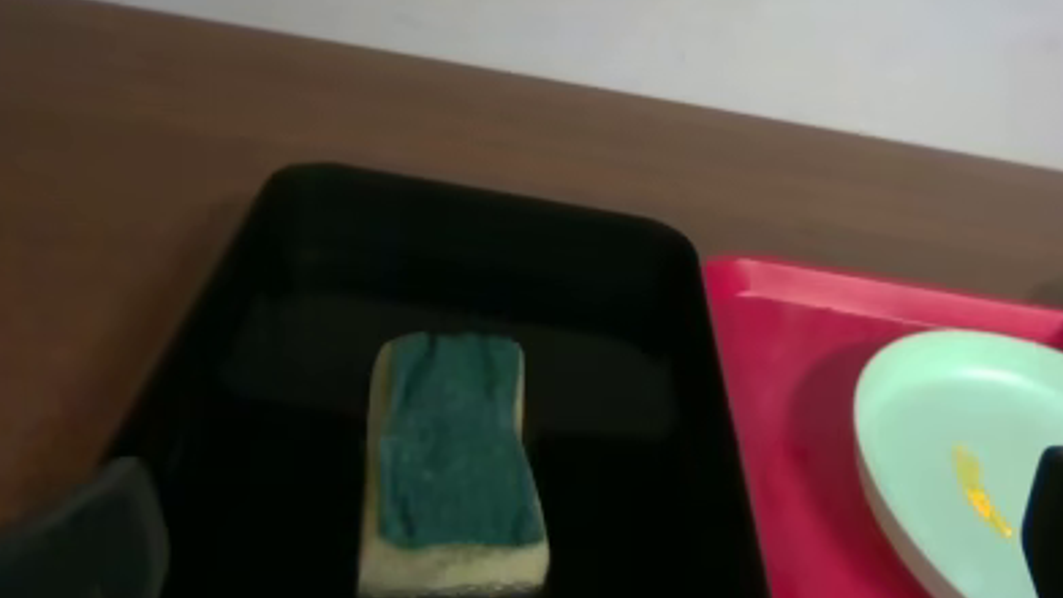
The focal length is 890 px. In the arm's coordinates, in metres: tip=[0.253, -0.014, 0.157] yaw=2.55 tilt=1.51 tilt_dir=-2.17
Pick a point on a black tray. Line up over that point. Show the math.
Black tray: pixel (275, 368)
Where the gripper would land: below the image
Offset right in the image ≈ -0.086 m
Offset up in the image ≈ 0.186 m
Image right, in the arm's axes = (cos(yaw), sin(yaw)) = (cos(2.55), sin(2.55)) = (-0.830, 0.558)
Image up, in the arm's axes = (-sin(yaw), cos(yaw)) = (-0.558, -0.830)
Move = offset right · image right + offset up · image up = -0.086 · (-0.830, 0.558) + 0.186 · (-0.558, -0.830) = (-0.032, -0.202) m
Goal = tip + move = (0.253, -0.014) + (-0.032, -0.202) = (0.221, -0.216) m
Length of the move = √((-0.032)² + (-0.202)²) = 0.205 m
Lined up before moving (within 0.02 m)? 0.205 ≥ 0.02, so no
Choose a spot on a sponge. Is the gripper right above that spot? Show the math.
Sponge: pixel (455, 471)
Where the gripper would land: below the image
Offset right in the image ≈ -0.015 m
Offset up in the image ≈ 0.128 m
Image right, in the arm's axes = (cos(yaw), sin(yaw)) = (cos(2.55), sin(2.55)) = (-0.830, 0.558)
Image up, in the arm's axes = (-sin(yaw), cos(yaw)) = (-0.558, -0.830)
Move = offset right · image right + offset up · image up = -0.015 · (-0.830, 0.558) + 0.128 · (-0.558, -0.830) = (-0.059, -0.115) m
Goal = tip + move = (0.253, -0.014) + (-0.059, -0.115) = (0.194, -0.129) m
Length of the move = √((-0.059)² + (-0.115)²) = 0.129 m
Lined up (within 0.02 m)? 0.129 ≥ 0.02, so no
